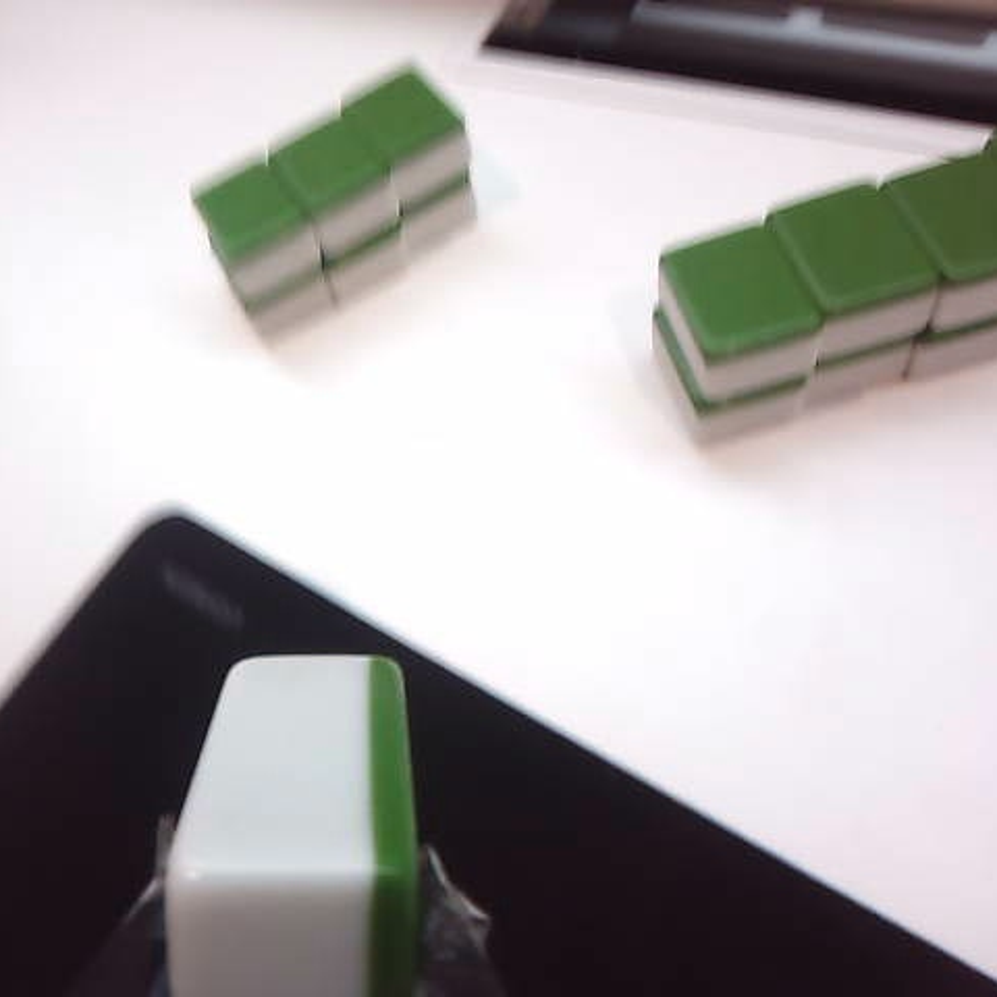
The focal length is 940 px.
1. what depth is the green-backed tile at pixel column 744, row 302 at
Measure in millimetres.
266mm
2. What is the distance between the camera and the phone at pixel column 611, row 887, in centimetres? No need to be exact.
24cm
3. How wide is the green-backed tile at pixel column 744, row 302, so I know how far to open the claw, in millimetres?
32mm
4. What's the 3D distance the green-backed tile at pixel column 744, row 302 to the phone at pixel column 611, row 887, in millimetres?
161mm
